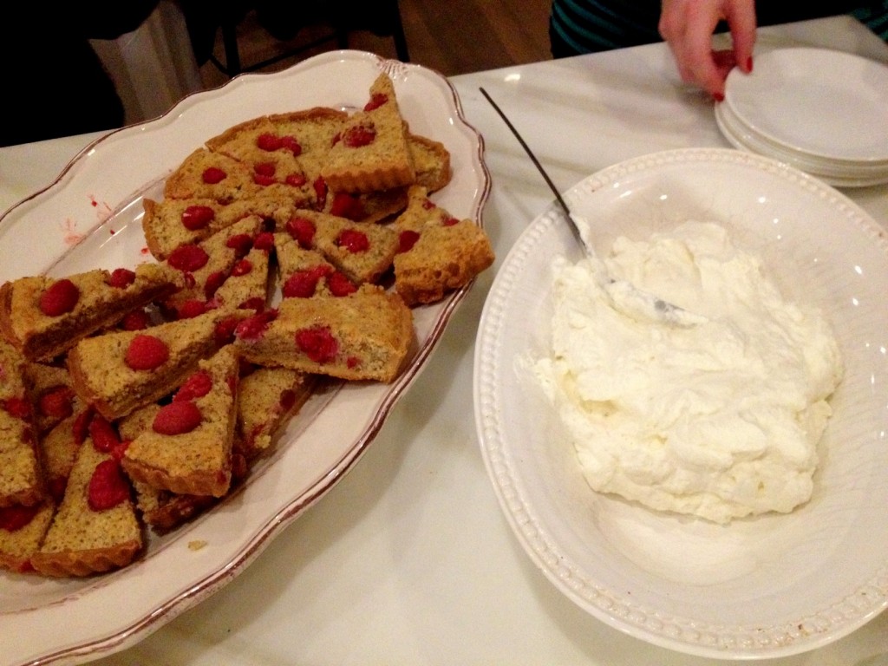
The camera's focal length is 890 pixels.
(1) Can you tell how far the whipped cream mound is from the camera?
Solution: 17.9 in
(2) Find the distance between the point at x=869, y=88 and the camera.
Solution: 23.7 in
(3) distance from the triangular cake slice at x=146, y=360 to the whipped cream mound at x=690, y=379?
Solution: 11.9 in
